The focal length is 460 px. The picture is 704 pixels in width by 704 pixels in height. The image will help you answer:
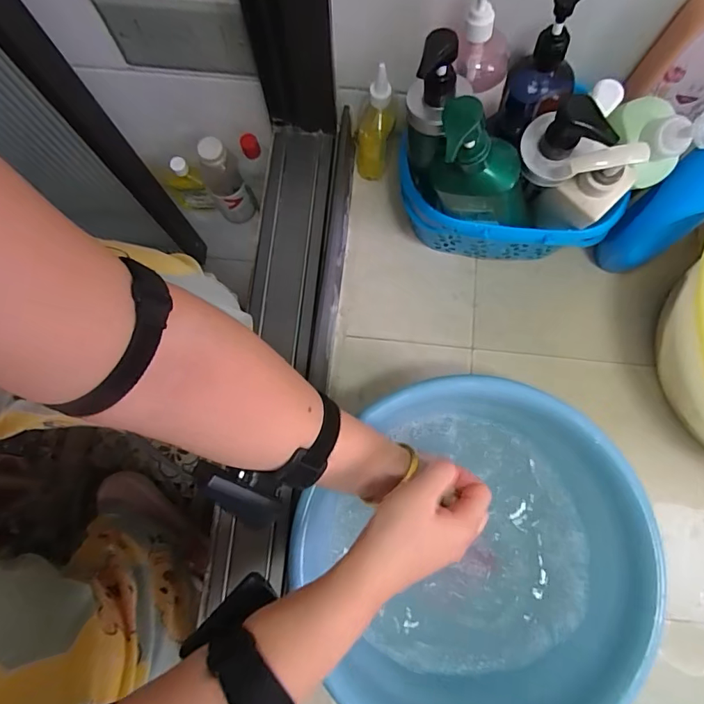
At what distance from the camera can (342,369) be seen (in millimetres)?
596

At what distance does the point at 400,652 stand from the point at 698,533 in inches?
15.36

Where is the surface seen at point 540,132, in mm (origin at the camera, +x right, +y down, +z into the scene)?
(174, -202, 423)

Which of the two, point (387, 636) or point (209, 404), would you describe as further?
point (387, 636)

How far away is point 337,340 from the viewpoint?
598 mm

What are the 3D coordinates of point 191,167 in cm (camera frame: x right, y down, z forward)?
(-25.9, -29.8, 74.4)

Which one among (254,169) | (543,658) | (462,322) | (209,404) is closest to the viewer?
(209,404)

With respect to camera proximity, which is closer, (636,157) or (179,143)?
(636,157)

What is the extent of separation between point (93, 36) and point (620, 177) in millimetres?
591

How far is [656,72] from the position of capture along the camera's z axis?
47.6 cm

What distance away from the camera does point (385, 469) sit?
1.251ft

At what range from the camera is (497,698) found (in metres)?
0.446

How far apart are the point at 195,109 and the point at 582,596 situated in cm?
75.9

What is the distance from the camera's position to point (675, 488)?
0.574 m

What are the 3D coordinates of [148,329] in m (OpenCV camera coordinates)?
(-0.103, -0.011, 0.233)

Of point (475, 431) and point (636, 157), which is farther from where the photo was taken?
point (475, 431)

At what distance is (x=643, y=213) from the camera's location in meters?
0.501

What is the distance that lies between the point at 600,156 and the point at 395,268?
274mm

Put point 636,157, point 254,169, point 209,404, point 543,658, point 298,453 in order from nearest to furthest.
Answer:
1. point 209,404
2. point 298,453
3. point 636,157
4. point 543,658
5. point 254,169

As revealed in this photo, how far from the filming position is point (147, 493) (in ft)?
2.342

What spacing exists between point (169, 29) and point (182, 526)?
2.168 feet

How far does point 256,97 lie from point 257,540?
556mm

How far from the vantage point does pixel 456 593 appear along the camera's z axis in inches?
19.50
